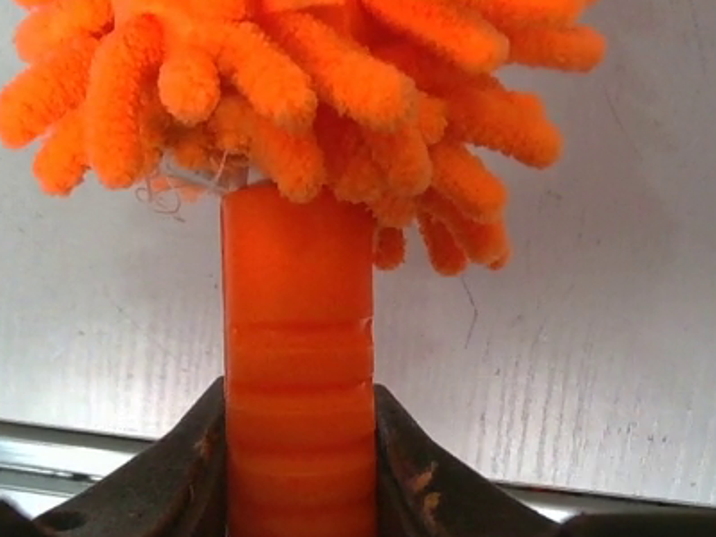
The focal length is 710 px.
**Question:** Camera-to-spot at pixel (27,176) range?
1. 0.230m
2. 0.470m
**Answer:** 1

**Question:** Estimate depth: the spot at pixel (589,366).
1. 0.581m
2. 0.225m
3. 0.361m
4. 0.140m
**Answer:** 2

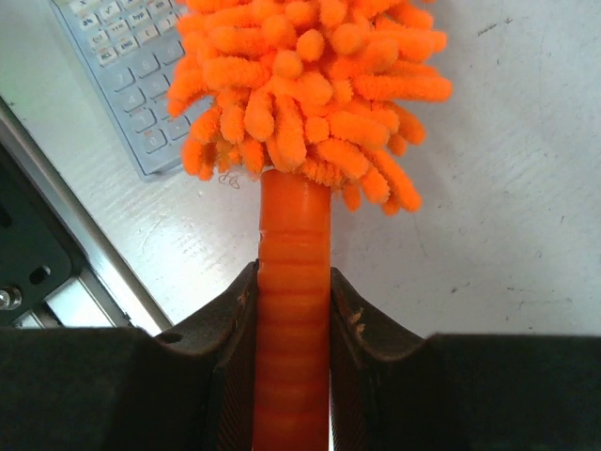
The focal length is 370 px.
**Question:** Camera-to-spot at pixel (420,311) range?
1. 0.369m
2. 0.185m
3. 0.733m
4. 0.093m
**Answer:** 2

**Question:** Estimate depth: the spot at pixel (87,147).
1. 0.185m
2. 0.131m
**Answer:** 1

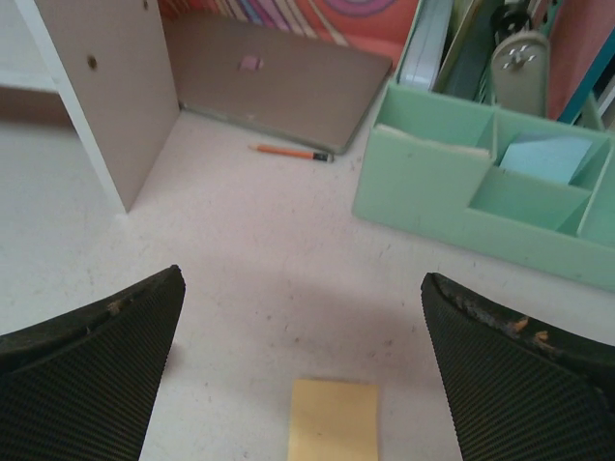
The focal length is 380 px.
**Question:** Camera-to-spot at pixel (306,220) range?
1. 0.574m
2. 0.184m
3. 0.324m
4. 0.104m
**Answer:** 3

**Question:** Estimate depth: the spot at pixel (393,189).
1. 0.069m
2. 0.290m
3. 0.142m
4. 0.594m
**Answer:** 2

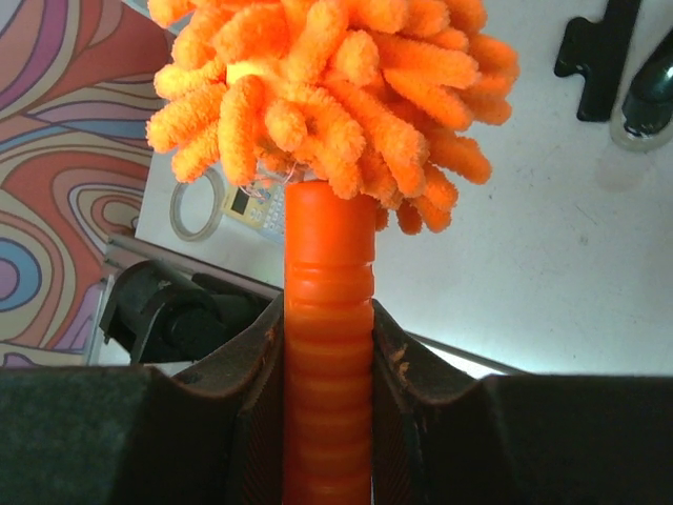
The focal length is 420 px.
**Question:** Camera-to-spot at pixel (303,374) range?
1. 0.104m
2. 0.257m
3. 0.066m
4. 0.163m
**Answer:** 1

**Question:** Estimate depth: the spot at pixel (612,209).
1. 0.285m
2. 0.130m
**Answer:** 1

